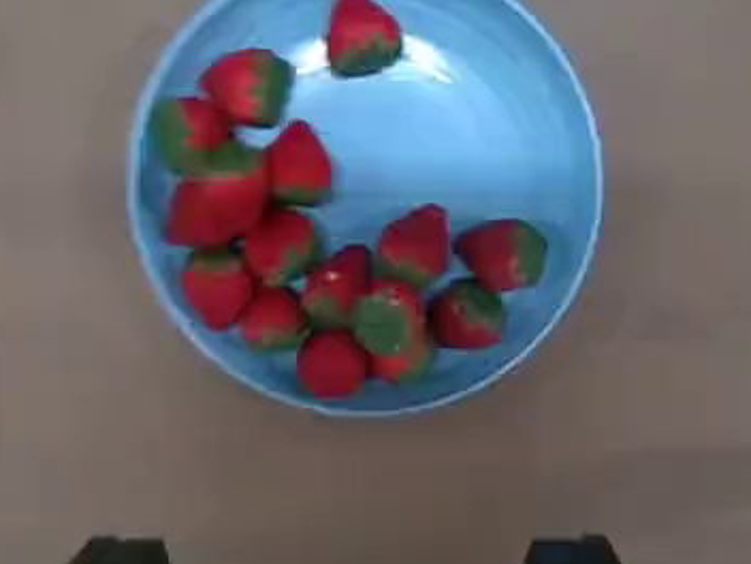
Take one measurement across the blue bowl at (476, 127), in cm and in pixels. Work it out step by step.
Actual span ≈ 19.7 cm
Opposite edges: (129, 181), (600, 181)
Apparent span = 600 - 129 = 471 px
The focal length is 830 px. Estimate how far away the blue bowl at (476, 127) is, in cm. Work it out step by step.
Distance = focal length × actual span / apparent span = 830 × 19.7 / 471 = 34.7 cm
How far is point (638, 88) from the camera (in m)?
0.36
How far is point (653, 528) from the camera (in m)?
0.43
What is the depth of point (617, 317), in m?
0.39
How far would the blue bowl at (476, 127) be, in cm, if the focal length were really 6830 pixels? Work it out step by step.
Distance = focal length × actual span / apparent span = 6830 × 19.7 / 471 = 285.7 cm
